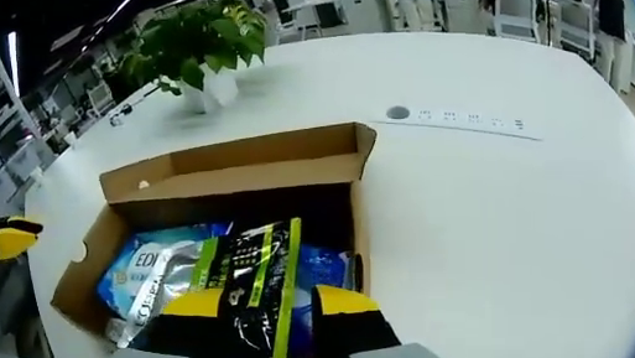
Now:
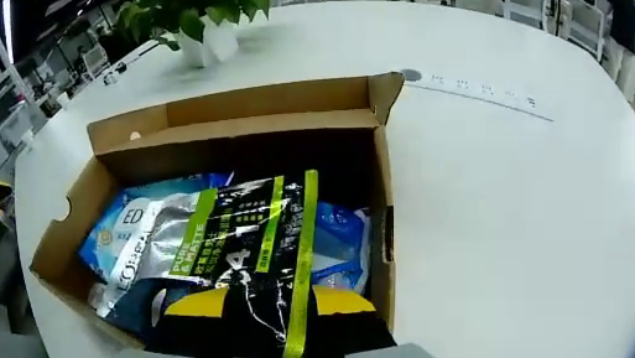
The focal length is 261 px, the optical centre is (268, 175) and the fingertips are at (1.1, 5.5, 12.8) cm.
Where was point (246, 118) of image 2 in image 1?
[244, 166]
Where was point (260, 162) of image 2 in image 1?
[255, 210]
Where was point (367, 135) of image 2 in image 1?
[345, 187]
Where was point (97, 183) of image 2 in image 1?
[110, 229]
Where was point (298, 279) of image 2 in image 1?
[282, 312]
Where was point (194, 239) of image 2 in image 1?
[200, 281]
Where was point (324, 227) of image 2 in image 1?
[310, 268]
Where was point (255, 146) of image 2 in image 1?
[250, 197]
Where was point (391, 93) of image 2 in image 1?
[368, 145]
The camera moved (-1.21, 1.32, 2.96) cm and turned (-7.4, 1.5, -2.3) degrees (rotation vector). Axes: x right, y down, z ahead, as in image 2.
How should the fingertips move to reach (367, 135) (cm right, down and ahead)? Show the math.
In image 1: (345, 187)
Lens distortion: too large to triangulate
Estimated depth ≈ 15.6 cm
Right of the camera ≈ 6.2 cm
Down from the camera ≈ -2.5 cm
Offset = (right, down, depth) - fingertips = (6.2, -2.5, 15.6) - (1.1, 5.5, 12.8) = (5.1, -8.0, 2.8) cm
Between the fingers? no
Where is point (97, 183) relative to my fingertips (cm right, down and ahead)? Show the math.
In image 1: (110, 229)
Lens distortion: too large to triangulate
Estimated depth ≈ 25.0 cm
Right of the camera ≈ -19.4 cm
Down from the camera ≈ 1.0 cm
Offset = (right, down, depth) - fingertips = (-19.4, 1.0, 25.0) - (1.1, 5.5, 12.8) = (-20.5, -4.5, 12.2) cm
Between the fingers? no
